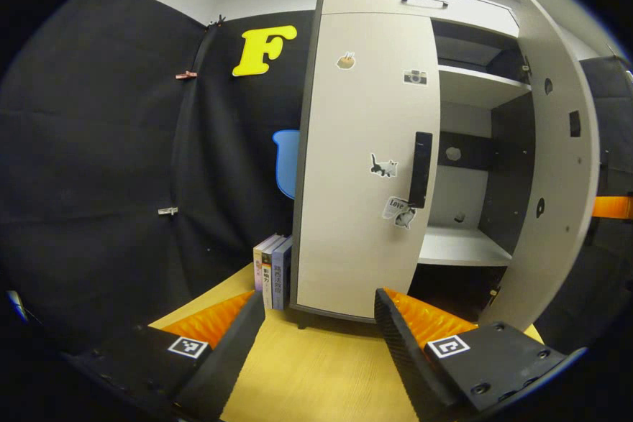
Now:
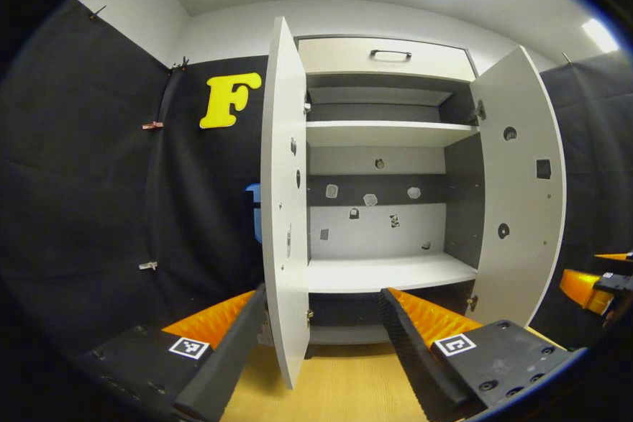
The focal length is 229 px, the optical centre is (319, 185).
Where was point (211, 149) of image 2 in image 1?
[242, 97]
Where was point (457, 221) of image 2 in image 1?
[497, 194]
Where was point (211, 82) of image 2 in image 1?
[246, 35]
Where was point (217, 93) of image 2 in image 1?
[251, 44]
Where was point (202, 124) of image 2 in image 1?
[235, 72]
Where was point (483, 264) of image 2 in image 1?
[517, 250]
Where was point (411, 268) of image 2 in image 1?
[440, 241]
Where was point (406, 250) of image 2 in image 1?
[437, 220]
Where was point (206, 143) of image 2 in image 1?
[238, 91]
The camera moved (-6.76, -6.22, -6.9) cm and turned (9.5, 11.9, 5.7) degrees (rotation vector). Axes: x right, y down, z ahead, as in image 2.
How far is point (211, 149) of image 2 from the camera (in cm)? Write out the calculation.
In image 1: (242, 97)
Lens distortion: too large to triangulate
Estimated depth ≈ 91.0 cm
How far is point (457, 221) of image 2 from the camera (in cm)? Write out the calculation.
In image 1: (497, 194)
Lens distortion: too large to triangulate
Estimated depth ≈ 67.4 cm
